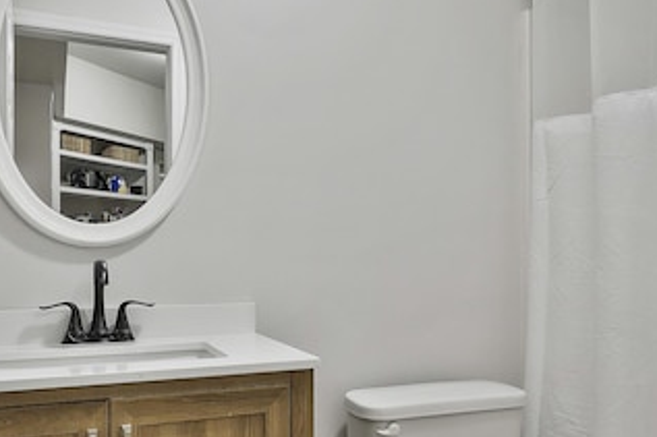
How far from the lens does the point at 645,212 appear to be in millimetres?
1593

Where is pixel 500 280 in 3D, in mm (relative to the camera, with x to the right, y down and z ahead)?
(593, 218, 2086)

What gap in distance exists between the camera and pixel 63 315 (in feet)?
5.08

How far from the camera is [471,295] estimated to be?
2.03 m

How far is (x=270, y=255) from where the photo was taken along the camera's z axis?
1.77 metres

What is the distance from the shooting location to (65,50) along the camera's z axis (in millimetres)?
1636

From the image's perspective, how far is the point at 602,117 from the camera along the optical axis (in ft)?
5.65

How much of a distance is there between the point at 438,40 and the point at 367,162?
1.60 ft

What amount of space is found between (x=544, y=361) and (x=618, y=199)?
575 mm

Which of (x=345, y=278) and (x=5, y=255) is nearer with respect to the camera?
(x=5, y=255)

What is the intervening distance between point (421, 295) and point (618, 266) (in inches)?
23.3

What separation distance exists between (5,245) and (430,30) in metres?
1.39

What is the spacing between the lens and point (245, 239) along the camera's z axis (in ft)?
5.72

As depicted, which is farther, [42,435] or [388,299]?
[388,299]

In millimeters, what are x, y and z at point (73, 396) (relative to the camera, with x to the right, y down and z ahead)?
(-459, 326, 1116)

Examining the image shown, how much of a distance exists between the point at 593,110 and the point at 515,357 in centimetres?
86

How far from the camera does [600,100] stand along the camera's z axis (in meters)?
1.73

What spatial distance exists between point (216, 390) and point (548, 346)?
1.15 meters

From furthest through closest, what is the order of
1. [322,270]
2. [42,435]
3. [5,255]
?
[322,270] → [5,255] → [42,435]

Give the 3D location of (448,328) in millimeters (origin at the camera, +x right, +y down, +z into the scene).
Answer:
(397, 365, 1991)

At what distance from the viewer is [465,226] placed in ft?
6.70

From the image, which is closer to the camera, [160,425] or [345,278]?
[160,425]

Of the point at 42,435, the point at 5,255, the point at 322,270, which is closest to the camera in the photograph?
the point at 42,435
